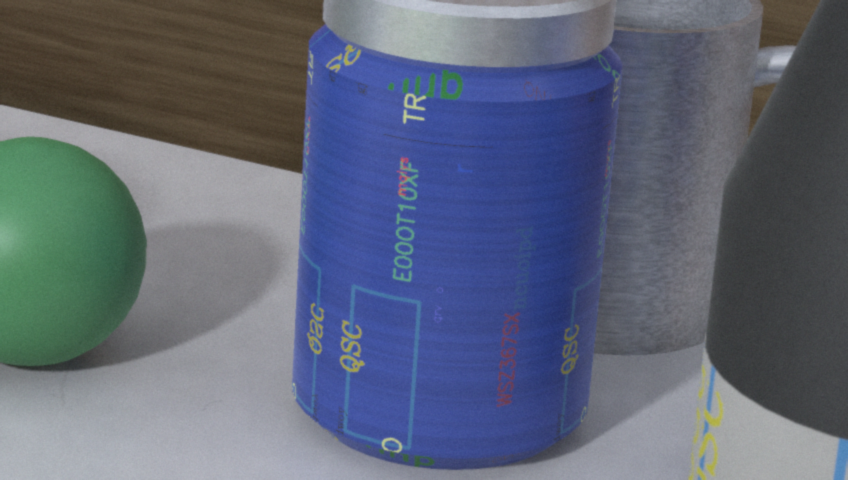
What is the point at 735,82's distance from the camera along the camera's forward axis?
1.969 feet

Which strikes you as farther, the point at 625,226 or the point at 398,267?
the point at 625,226

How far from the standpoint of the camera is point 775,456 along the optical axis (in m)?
0.31

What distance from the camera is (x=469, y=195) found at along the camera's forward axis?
515 millimetres

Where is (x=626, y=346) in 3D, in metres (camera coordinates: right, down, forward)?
(0.053, 0.028, 0.614)

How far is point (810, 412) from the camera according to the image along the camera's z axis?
0.31 meters

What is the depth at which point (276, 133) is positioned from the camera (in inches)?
44.13

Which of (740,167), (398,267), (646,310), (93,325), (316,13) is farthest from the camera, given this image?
(316,13)

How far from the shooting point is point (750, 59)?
605 mm

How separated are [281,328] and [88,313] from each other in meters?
0.07

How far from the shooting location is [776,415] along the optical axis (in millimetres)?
312

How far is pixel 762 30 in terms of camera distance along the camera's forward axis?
3.272ft

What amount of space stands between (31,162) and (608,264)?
0.495 ft

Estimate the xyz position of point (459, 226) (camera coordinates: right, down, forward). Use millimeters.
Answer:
(8, -3, 517)

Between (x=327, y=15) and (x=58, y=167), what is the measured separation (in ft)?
0.27

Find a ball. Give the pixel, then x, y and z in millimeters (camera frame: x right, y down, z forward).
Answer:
(63, 251), at (-86, 3, 554)

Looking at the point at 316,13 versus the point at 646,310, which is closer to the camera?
the point at 646,310

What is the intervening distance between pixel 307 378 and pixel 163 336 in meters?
0.07
